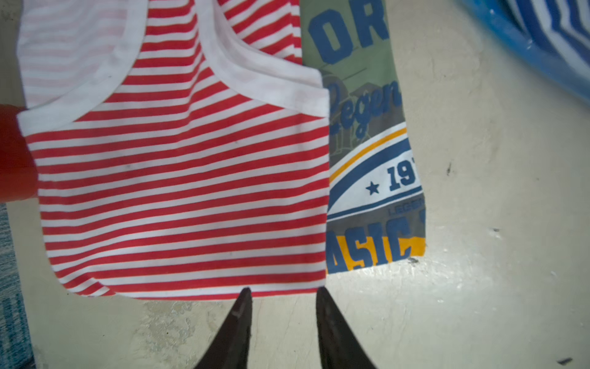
the green printed shirt near <360, 106> vertical offset from gripper line, gripper frame = Up: 6.9 cm
the green printed shirt near <360, 106> along-axis offset from the jaw tips = 6.6 cm
the green printed shirt near <360, 106> lateral side relative to the gripper = Right
